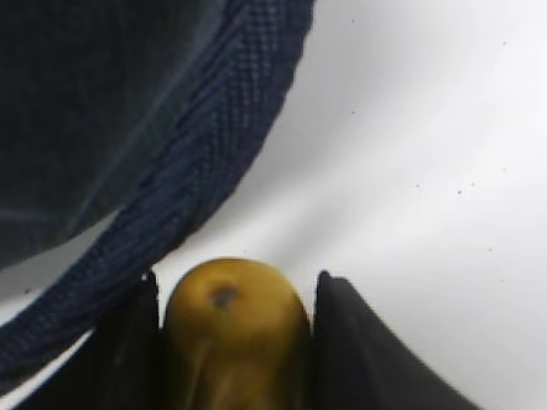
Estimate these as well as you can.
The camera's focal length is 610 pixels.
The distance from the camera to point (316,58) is 9.2in.
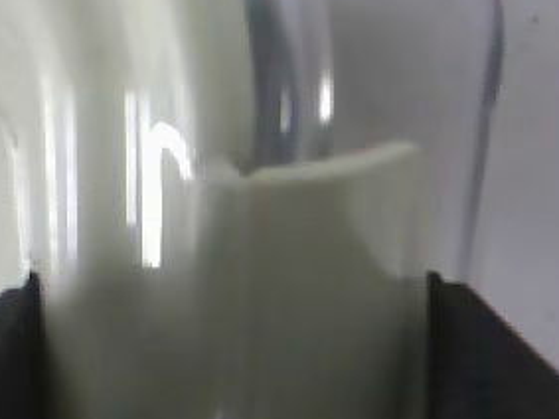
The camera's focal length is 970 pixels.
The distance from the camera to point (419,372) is 4.3in.
